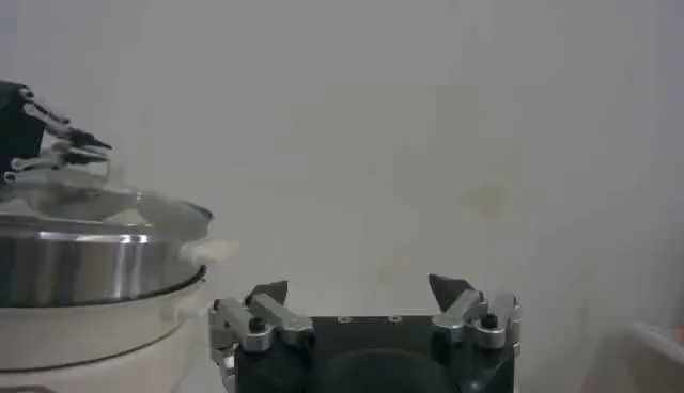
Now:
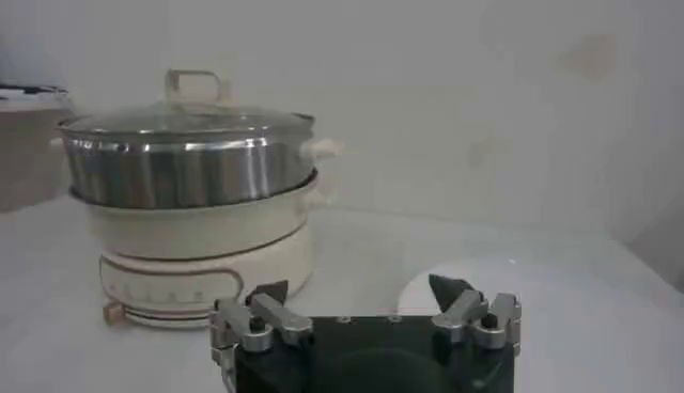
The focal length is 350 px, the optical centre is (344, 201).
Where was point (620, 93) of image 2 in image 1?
[515, 232]
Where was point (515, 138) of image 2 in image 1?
[425, 259]
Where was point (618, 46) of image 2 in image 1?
[512, 192]
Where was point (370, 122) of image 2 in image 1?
[290, 222]
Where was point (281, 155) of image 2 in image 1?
[161, 255]
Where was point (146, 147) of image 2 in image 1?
out of view
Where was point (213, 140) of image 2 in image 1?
[77, 232]
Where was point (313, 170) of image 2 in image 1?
[200, 269]
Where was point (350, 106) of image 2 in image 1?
[272, 203]
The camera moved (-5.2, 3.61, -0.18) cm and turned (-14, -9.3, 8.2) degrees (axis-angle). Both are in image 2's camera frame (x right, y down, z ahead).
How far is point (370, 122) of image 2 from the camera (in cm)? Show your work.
Same point in image 1: (290, 222)
Lens distortion: small
With the camera's turn undone = (290, 222) rotated by (14, 9.3, -8.2) degrees = (344, 140)
Parallax in x = 344 - 370 = -26 px
Pixels from centre = 344 - 344 = 0 px
Depth = (focal length * move right - pixels from centre * move ahead) / parallax = (350 * (-5.2) - 0 * (-0.18)) / (-26) = (-1820 - 0) / (-26) = -1820 / (-26) = 70.0 cm
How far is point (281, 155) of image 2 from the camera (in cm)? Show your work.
Same point in image 1: (161, 255)
Lens distortion: small
With the camera's turn undone = (161, 255) rotated by (14, 9.3, -8.2) degrees = (233, 188)
Parallax in x = 233 - 281 = -48 px
Pixels from centre = 233 - 344 = -111 px
Depth = (focal length * move right - pixels from centre * move ahead) / parallax = (350 * (-5.2) - (-111) * (-0.18)) / (-48) = (-1820 - 19.98) / (-48) = -1839.98 / (-48) = 38.3 cm
